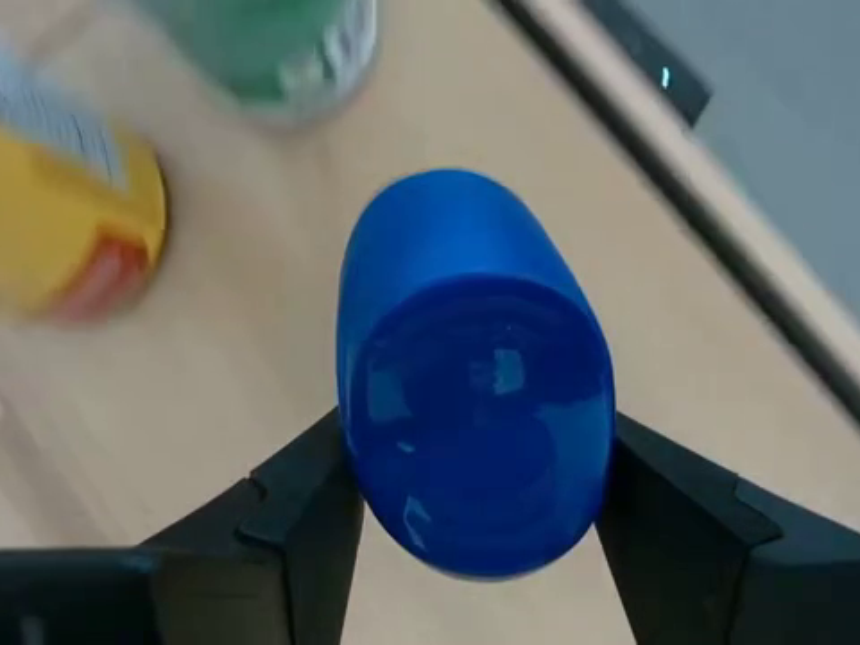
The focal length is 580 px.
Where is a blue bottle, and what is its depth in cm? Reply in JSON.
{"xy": [475, 369], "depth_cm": 7.5}
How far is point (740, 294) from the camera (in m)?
0.185
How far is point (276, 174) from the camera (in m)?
0.199
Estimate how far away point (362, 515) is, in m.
0.095
